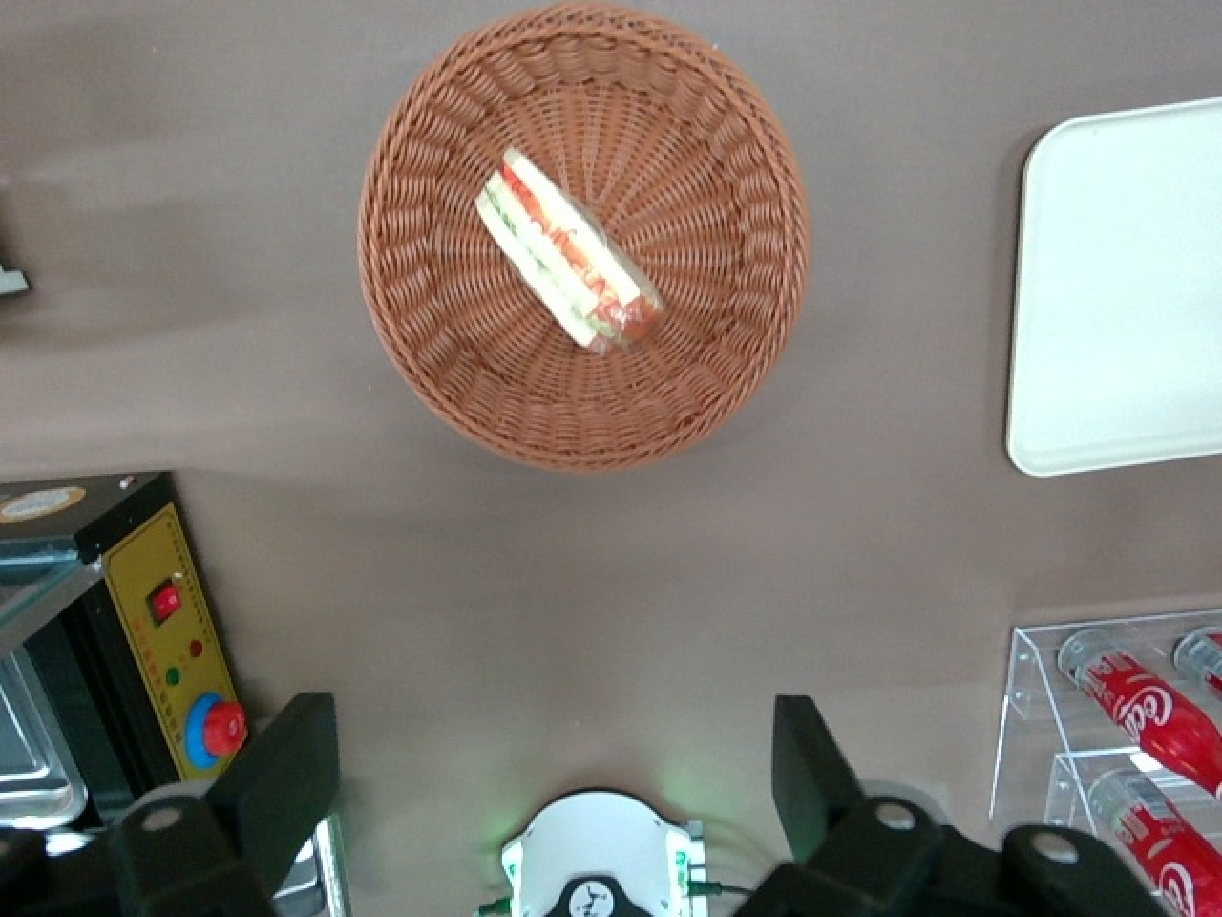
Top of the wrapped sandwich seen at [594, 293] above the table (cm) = 13
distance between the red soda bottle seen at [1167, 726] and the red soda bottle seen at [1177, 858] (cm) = 9
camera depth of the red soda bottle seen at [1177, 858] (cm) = 53
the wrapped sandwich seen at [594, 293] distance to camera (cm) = 42
